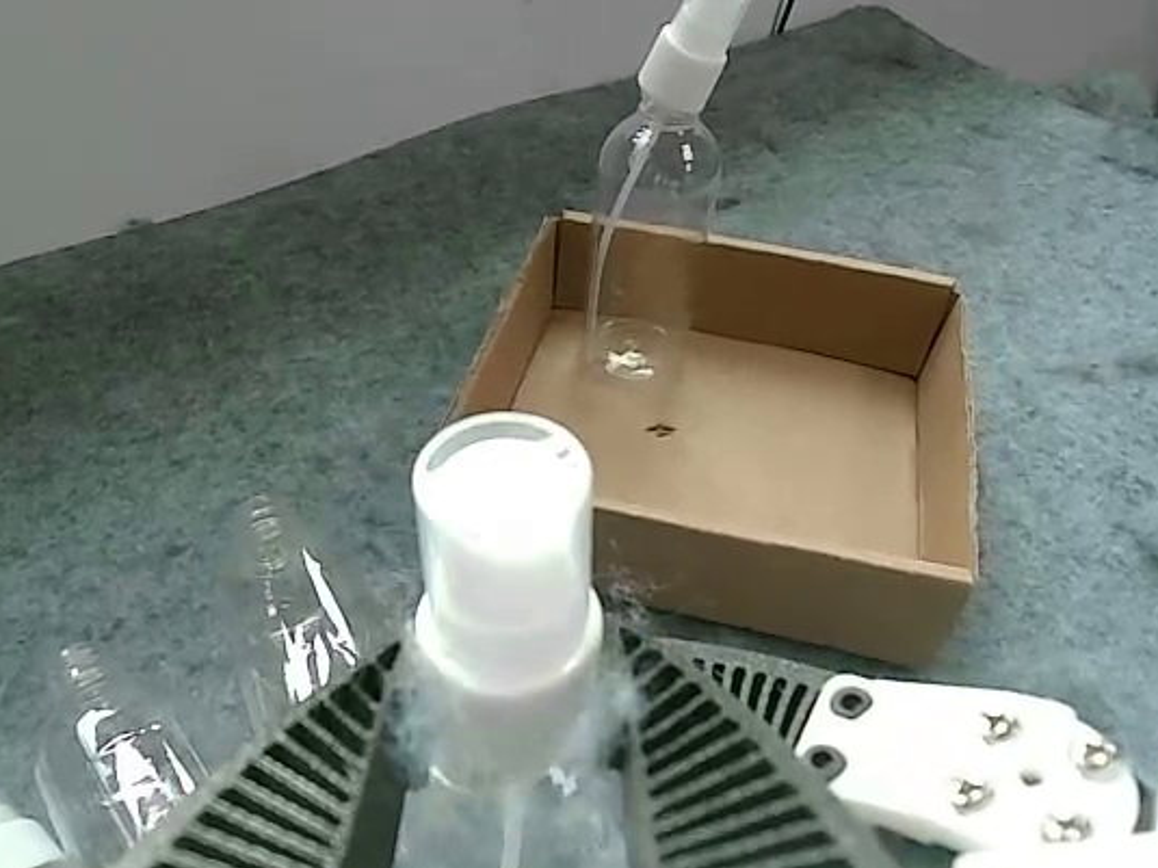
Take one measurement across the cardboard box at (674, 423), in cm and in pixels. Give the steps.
Actual size ≈ 15.7 cm
Edge pixels: (465, 384), (975, 480)
Size in pixels = sqrt((975 - 465)^2 + (480 - 384)^2) = 519 px
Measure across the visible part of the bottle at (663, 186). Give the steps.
Actual size ≈ 3.9 cm
Edge pixels: (598, 176), (714, 194)
Size in pixels = sqrt((714 - 598)^2 + (194 - 176)^2) = 117 px
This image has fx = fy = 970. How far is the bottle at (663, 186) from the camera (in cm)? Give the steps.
Depth = focal length * actual size / size in pixels = 970 * 3.9 / 117 = 32.3 cm
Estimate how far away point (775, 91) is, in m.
0.55
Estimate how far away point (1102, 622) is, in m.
0.30
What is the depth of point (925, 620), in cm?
27.3
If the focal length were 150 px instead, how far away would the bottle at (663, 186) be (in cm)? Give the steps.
Depth = focal length * actual size / size in pixels = 150 * 3.9 / 117 = 5.0 cm
